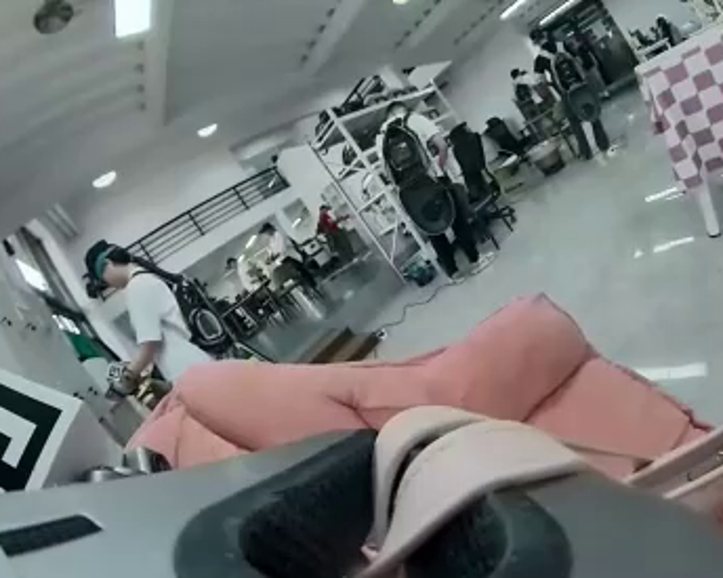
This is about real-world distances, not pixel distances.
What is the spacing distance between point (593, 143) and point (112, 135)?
219.34 inches

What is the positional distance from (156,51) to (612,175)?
157.94 inches

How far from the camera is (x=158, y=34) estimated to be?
1.630 metres

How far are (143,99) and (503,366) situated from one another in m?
3.474

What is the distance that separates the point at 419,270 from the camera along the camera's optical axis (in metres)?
3.377

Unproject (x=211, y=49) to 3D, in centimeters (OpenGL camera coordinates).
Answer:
(-140.5, 215.9, -233.2)

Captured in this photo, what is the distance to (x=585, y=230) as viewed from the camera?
6.514 feet

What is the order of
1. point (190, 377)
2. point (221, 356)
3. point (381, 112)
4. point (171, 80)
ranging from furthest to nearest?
1. point (381, 112)
2. point (171, 80)
3. point (221, 356)
4. point (190, 377)

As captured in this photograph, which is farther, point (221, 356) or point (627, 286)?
point (221, 356)

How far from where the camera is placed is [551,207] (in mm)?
2835

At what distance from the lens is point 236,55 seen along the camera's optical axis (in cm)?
262.9

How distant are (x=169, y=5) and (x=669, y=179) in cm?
363.2

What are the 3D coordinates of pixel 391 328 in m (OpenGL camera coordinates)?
(0.281, -0.373, -2.933)

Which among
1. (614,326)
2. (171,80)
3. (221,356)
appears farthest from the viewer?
(171,80)

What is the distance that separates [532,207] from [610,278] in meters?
2.169

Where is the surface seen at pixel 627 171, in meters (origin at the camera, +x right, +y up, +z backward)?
(2.430, 1.061, -2.254)

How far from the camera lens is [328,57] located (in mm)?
3407

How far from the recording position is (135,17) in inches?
48.49

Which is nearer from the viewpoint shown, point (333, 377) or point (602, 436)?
point (602, 436)

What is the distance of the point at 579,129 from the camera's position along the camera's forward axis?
3.203 meters

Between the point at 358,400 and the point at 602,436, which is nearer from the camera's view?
the point at 602,436

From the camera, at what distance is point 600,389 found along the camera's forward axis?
44.0 centimetres

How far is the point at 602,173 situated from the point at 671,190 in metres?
1.302
